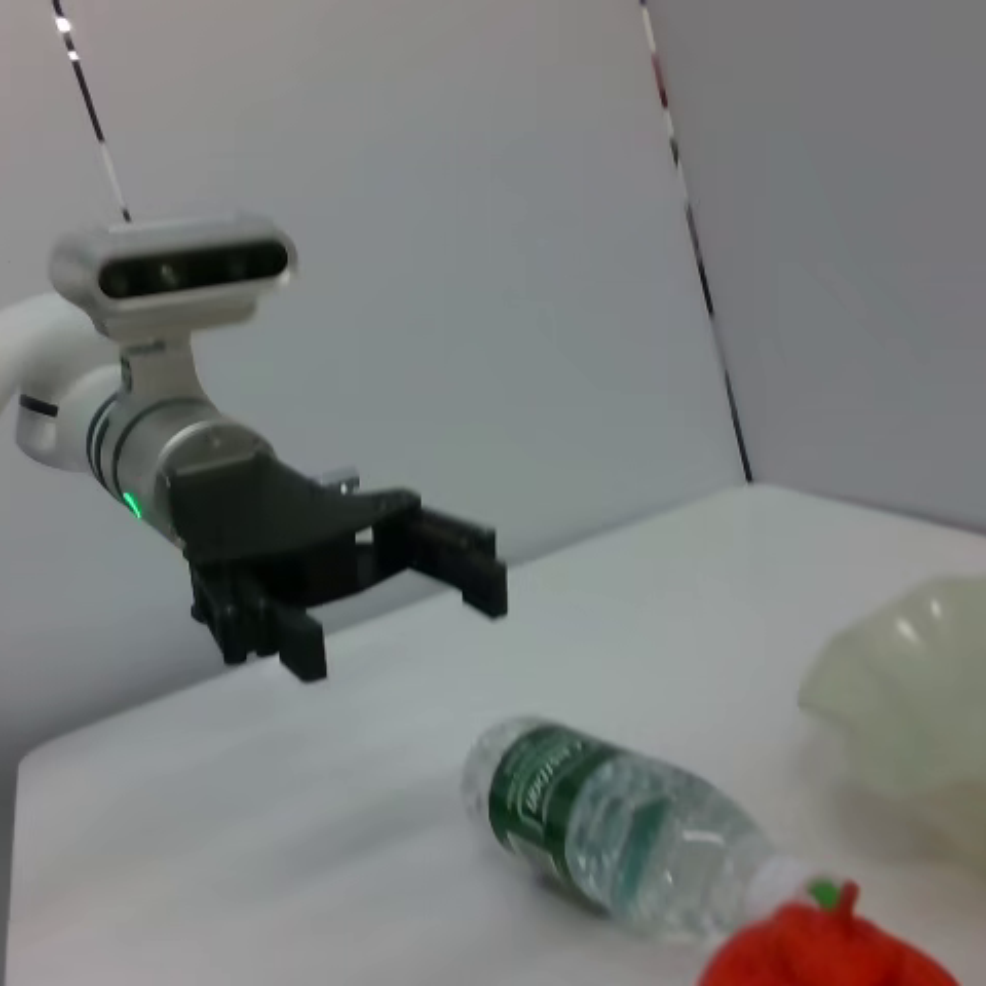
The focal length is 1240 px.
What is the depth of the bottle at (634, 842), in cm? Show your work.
Actual size ≈ 6.2 cm
Endpoints: (593, 904), (682, 771)
Size in the image = √((682 - 593)² + (904 - 771)²) = 160 px
Distance from the camera = focal length × actual size / size in the image = 1240 × 6.2 / 160 = 48.0 cm
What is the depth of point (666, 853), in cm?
45.3
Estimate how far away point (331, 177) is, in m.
0.888
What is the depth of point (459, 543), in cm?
45.5
